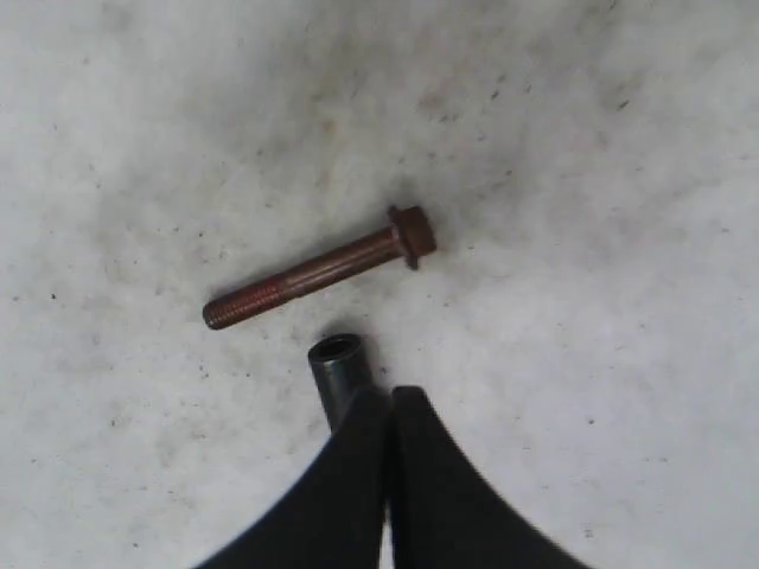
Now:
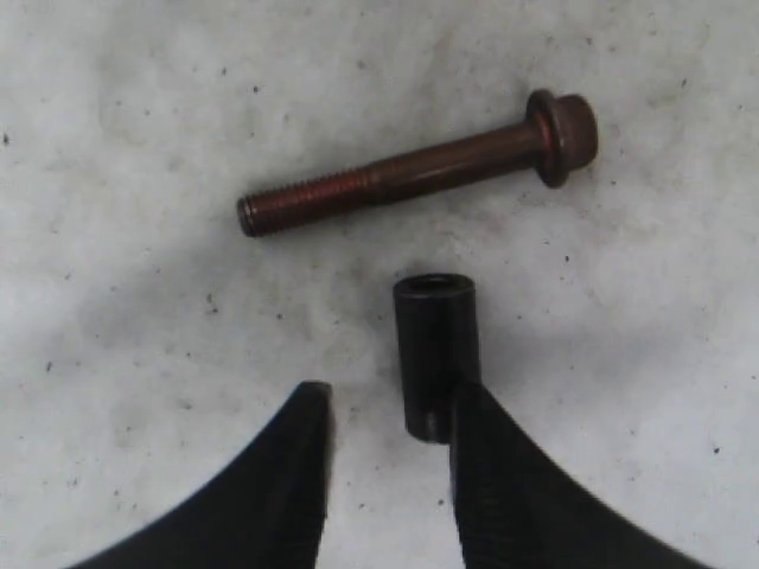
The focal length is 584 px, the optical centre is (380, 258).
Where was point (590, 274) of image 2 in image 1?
[468, 312]
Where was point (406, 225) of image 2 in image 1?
[325, 301]
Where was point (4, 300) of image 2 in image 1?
[76, 388]
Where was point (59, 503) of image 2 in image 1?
[139, 502]
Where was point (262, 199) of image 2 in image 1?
[218, 305]
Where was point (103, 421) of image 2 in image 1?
[154, 451]
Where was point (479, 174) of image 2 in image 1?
[361, 269]
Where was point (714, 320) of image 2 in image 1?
[575, 329]
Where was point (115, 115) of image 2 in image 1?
[115, 267]
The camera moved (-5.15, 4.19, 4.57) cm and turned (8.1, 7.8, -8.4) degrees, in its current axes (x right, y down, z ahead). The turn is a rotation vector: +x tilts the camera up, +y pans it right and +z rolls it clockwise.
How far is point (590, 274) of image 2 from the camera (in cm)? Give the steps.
Match in image 1: (468, 312)
Lens distortion: small
Without the rotation = (468, 312) rotated by (-8.1, -7.8, 8.4) degrees = (374, 403)
Parallax in x = 374 − 590 = -216 px
Pixels from centre = 374 − 380 = -6 px
Depth = (focal length × move right − pixels from centre × move ahead) / parallax = (584 × (-5.15) − (-6) × 4.57) / (-216) = (-3007.6 − (-27.42)) / (-216) = -2980.18 / (-216) = 13.8 cm
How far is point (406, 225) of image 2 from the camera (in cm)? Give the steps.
Match in image 1: (325, 301)
Lens distortion: small
Without the rotation = (325, 301) rotated by (-8.1, -7.8, 8.4) degrees = (229, 372)
Parallax in x = 229 − 406 = -177 px
Pixels from centre = 229 − 380 = -151 px
Depth = (focal length × move right − pixels from centre × move ahead) / parallax = (584 × (-5.15) − (-151) × 4.57) / (-177) = (-3007.6 − (-690.07)) / (-177) = -2317.53 / (-177) = 13.1 cm
